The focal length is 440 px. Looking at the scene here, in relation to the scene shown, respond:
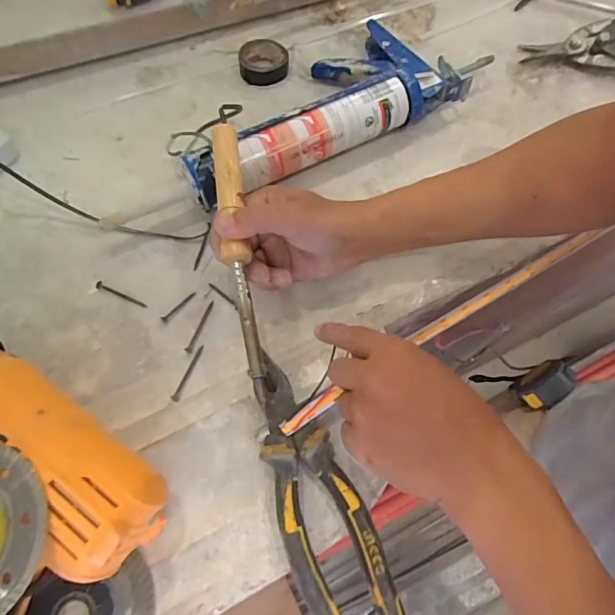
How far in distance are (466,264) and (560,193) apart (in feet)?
0.31

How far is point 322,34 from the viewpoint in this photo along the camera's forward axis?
0.51m

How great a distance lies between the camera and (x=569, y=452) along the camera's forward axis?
1.388 ft

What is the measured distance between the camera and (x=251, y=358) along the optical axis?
0.981ft

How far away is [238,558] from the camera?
0.30 meters

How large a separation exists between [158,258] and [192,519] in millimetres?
217

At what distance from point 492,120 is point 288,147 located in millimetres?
235

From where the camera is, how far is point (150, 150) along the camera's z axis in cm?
43.5

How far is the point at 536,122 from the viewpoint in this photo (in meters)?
0.46

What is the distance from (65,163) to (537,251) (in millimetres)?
454

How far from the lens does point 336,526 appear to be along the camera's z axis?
0.31m

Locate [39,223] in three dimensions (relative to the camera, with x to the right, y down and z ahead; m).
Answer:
(-0.245, -0.077, 0.398)

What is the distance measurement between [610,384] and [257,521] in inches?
15.64

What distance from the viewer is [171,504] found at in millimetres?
310

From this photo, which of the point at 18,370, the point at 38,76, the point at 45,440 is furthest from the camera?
the point at 38,76

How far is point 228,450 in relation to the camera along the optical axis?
32.5cm

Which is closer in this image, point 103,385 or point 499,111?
point 103,385

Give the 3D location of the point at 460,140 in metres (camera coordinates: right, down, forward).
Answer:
(0.159, -0.173, 0.452)

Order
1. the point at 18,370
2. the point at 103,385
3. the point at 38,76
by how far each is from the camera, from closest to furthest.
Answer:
1. the point at 18,370
2. the point at 103,385
3. the point at 38,76

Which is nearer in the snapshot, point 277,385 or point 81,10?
point 277,385

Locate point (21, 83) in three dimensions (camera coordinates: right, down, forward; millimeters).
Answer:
(-297, -233, 453)

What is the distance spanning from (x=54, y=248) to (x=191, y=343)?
0.16 meters

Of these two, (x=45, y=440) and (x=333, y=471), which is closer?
(x=45, y=440)
